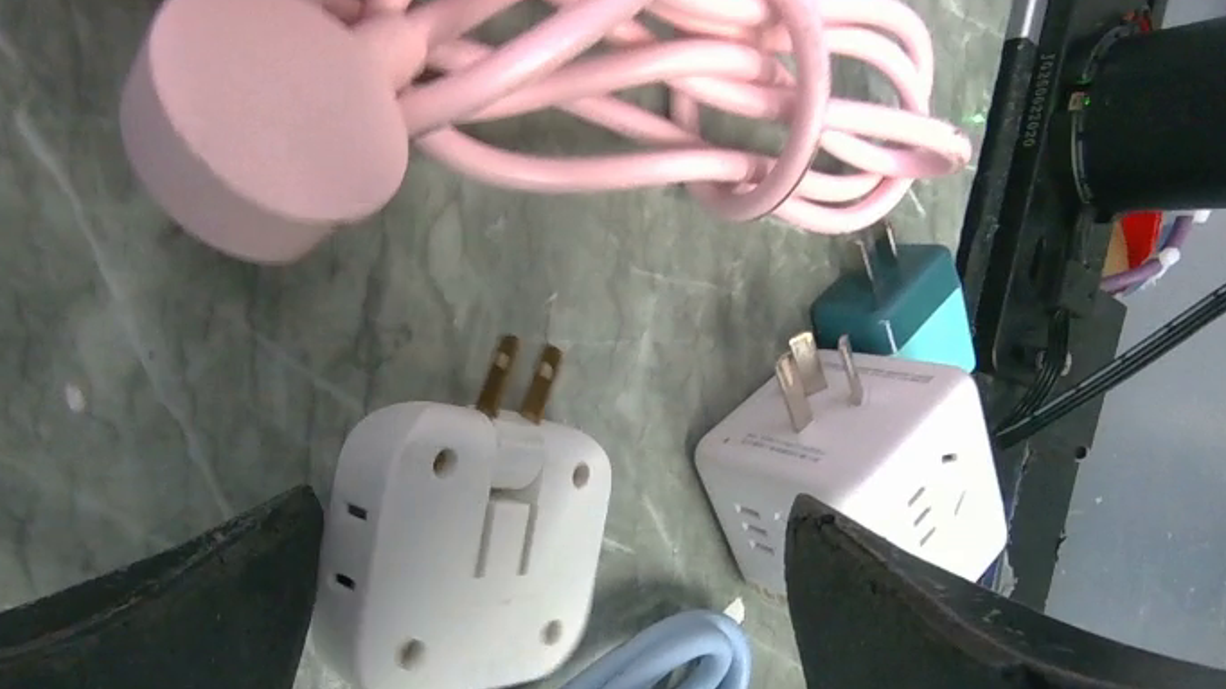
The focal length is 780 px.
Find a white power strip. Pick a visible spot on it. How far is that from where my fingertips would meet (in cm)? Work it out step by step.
Where the fingertips would meet: pixel (554, 500), depth ≈ 14.9 cm
White power strip: pixel (860, 432), depth ≈ 18.6 cm
Forward = object depth − fingertip depth = 18.6 − 14.9 = 3.7 cm
Right of the fingertips ≈ 7.2 cm
Down from the fingertips ≈ -1.2 cm
Straight-line distance = √(forward² + right² + down²) = √(3.7² + 7.2² + (-1.2)²) = 8.2 cm
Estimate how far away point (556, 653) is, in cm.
17.7
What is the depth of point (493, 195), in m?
0.172
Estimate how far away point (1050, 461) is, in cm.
32.9
